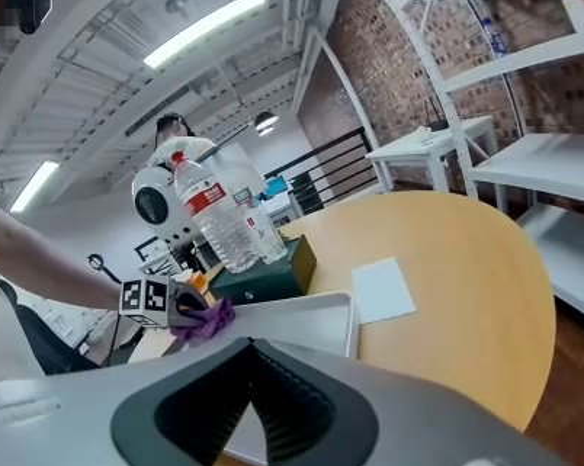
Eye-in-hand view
Along the camera's viewing axis, pixel (x=313, y=315) is 36 cm out.
Between pixel (x=141, y=106) and pixel (x=349, y=266), the one that comes first in depth is pixel (x=349, y=266).
Of pixel (x=222, y=61) and pixel (x=122, y=214), nearest the camera position is pixel (x=222, y=61).
The distance between the lens and pixel (x=368, y=48) is 193 cm.
The actual distance between pixel (x=222, y=61) and pixel (x=313, y=315) is close to 358 cm.
